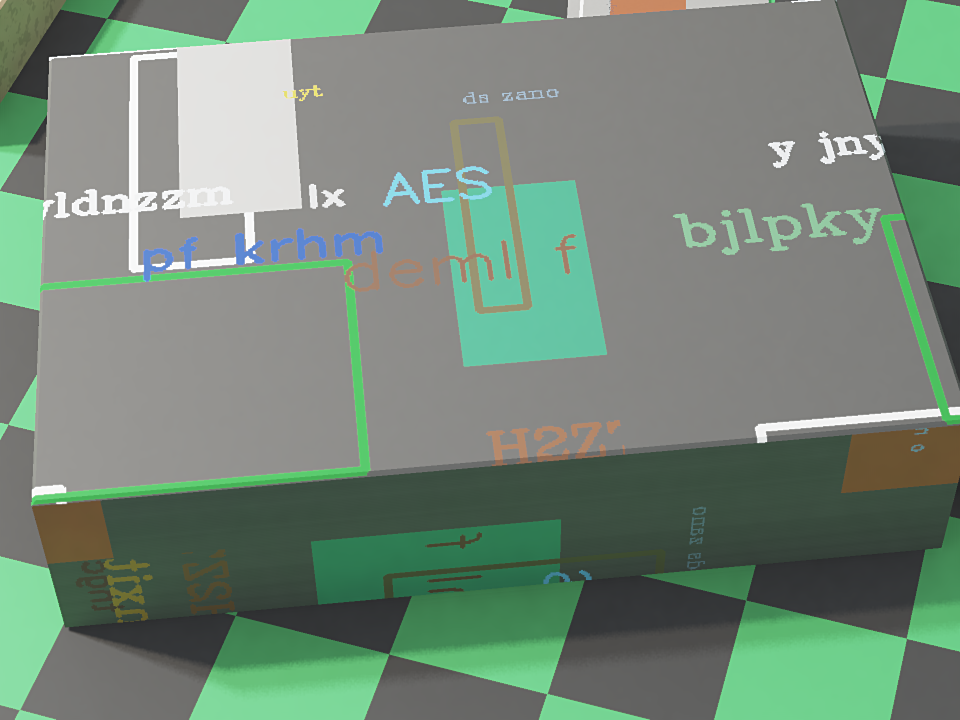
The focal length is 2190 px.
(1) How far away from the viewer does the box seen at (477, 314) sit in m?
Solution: 0.459 m
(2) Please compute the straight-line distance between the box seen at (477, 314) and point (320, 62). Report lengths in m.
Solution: 0.088 m
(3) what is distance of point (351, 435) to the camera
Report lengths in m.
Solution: 0.438 m
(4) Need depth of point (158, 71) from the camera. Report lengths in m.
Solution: 0.510 m
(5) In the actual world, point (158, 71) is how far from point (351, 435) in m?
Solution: 0.120 m
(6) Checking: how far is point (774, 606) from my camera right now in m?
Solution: 0.463 m
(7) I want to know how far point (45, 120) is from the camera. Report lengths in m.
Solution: 0.564 m
